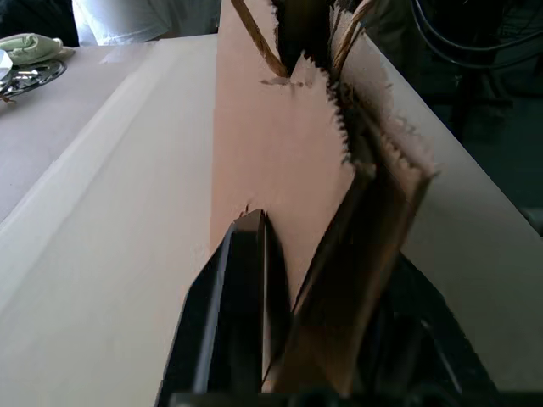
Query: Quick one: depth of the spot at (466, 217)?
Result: 19.2 cm.
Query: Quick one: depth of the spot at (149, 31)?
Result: 68.3 cm.
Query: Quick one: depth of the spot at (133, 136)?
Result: 29.5 cm.
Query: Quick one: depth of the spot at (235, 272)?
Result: 6.6 cm.
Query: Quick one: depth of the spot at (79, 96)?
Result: 37.7 cm.
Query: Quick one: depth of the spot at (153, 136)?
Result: 29.4 cm.
